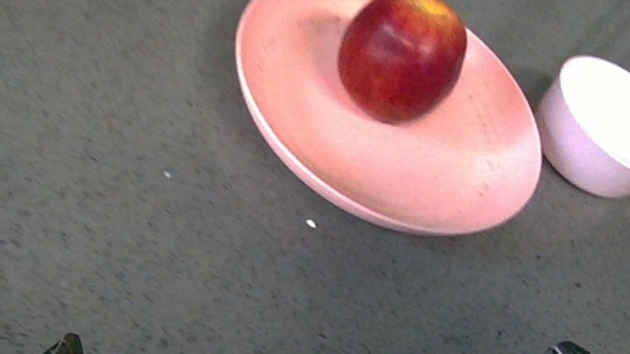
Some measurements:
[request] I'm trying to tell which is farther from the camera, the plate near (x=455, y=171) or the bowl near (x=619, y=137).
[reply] bowl
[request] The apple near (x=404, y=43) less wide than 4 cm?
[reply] No.
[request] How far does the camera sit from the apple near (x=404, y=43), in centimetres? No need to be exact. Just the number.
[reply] 34
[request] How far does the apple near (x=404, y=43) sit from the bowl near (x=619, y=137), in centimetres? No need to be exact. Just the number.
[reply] 24
